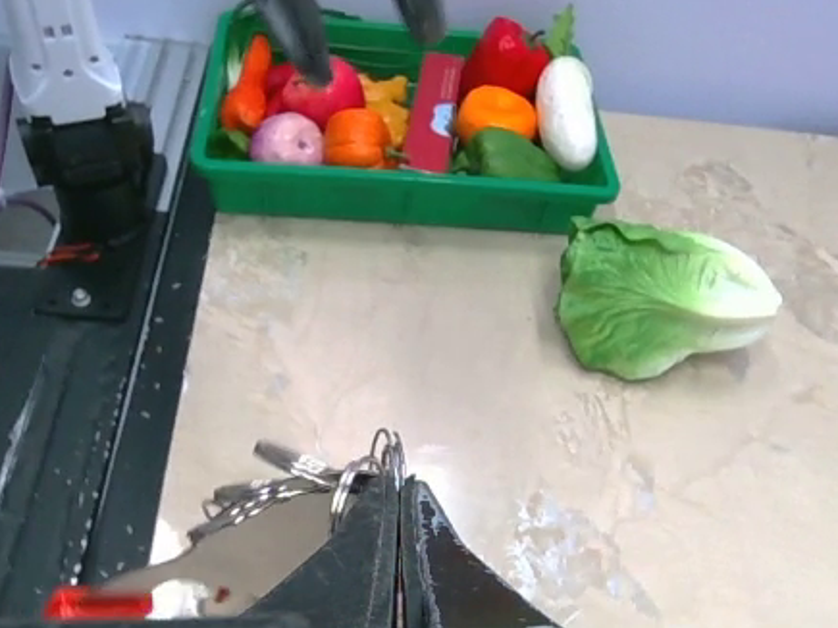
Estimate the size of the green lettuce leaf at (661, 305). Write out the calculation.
Physical span ≈ 16.6 cm
Edge pixels: (561, 293), (771, 319)
Apparent span = sqrt((771 - 561)^2 + (319 - 293)^2) = 212 px
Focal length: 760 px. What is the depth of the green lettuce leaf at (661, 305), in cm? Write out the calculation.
Depth = focal length * physical span / apparent span = 760 * 16.6 / 212 = 59.5 cm
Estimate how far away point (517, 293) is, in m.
0.66
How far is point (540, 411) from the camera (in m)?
0.59
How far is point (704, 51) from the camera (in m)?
0.81
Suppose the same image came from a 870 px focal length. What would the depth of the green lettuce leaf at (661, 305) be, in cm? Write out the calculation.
Depth = focal length * physical span / apparent span = 870 * 16.6 / 212 = 68.1 cm
